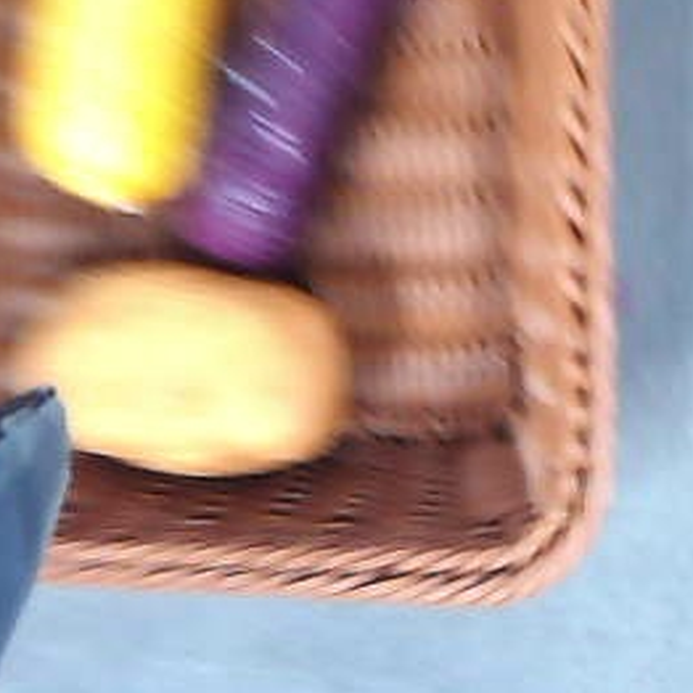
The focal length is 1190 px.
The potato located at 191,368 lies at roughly 30.5 centimetres from the camera.
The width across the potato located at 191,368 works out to 5.4 centimetres.
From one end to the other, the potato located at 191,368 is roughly 9.4 centimetres.
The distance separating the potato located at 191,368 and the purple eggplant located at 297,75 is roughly 8.2 centimetres.
